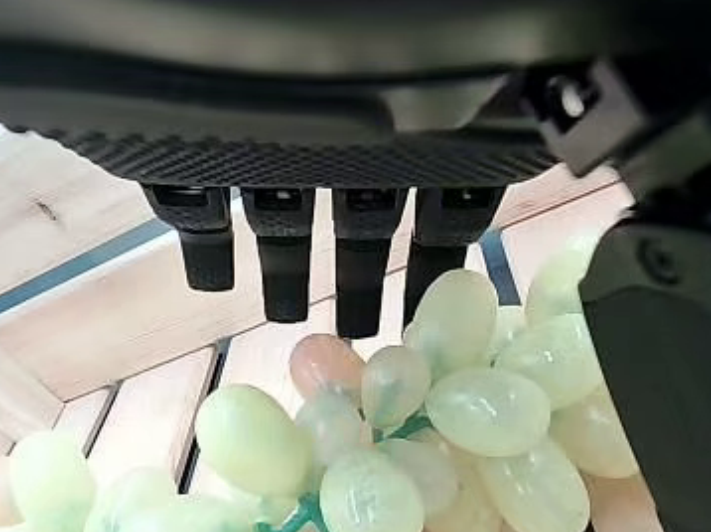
From where this photo was taken, how far away is pixel column 576, row 493?
12.1 cm
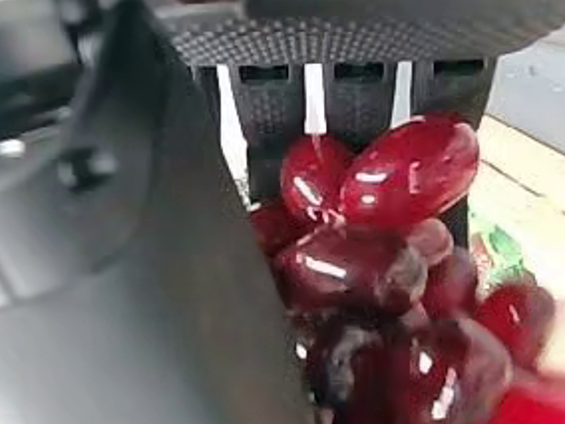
From where this photo was taken, how far away is pixel column 120, row 152?
4.8 cm
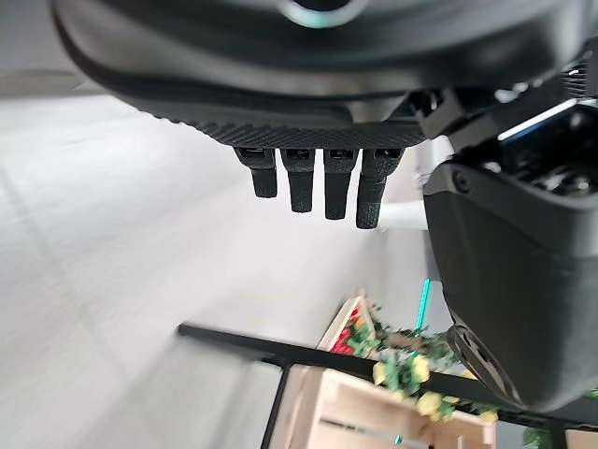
From where this photo was taken, how far away is pixel column 421, row 377?
37.5 cm
